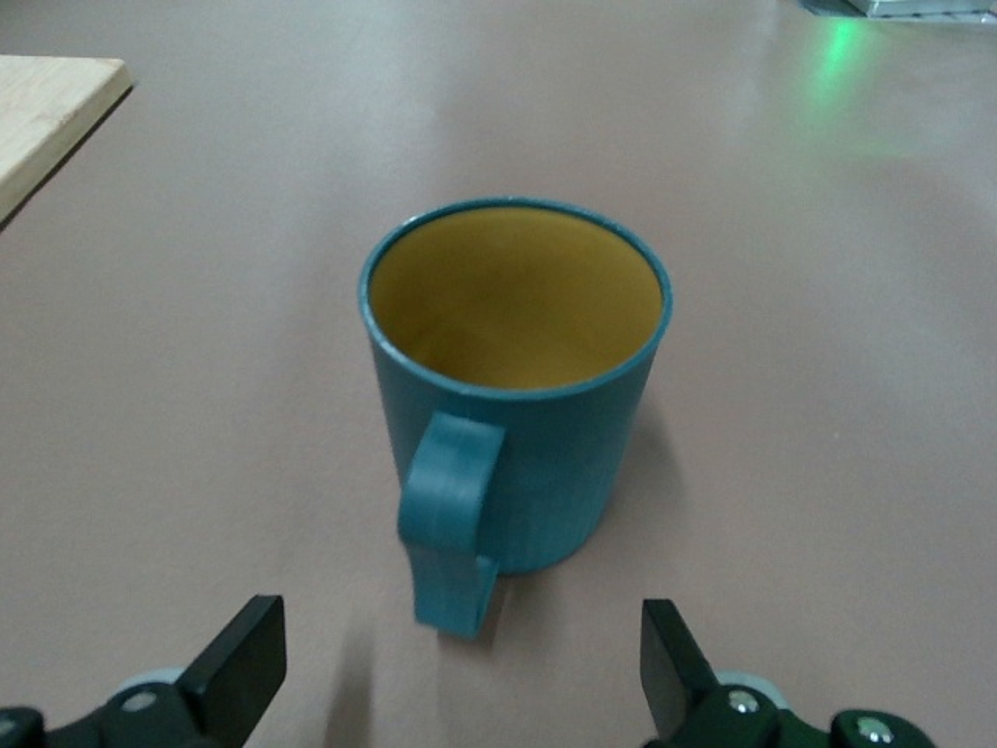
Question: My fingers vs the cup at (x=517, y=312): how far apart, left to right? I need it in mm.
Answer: Something like 15 mm to the right.

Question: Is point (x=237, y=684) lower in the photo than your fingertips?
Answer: Yes.

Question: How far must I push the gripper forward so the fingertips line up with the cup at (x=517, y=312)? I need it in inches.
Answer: The cup at (x=517, y=312) is 1.8 in ahead.

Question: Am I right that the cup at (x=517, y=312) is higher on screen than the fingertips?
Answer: Yes.

